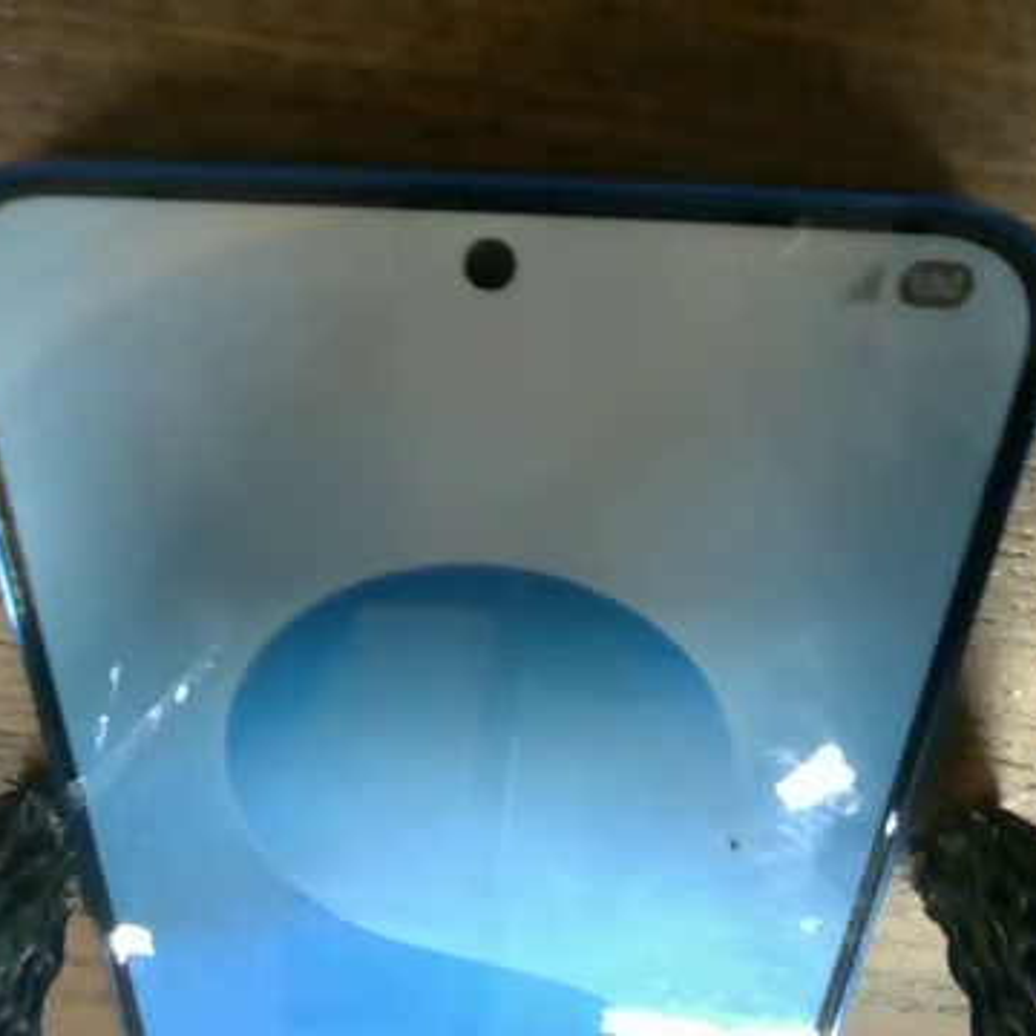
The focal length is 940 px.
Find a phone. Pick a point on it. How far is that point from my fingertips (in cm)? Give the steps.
Where the fingertips would meet: pixel (516, 850), depth ≈ 9.5 cm
Phone: pixel (496, 470), depth ≈ 6.6 cm
Ahead = object depth − fingertip depth = 6.6 − 9.5 = -2.9 cm
Right of the fingertips ≈ -0.1 cm
Down from the fingertips ≈ -3.7 cm
Straight-line distance = √(ahead² + right² + down²) = √((-2.9)² + (-0.1)² + (-3.7)²) = 4.7 cm
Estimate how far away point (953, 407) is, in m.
0.064
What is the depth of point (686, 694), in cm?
7.6
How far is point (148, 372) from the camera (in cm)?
6.3
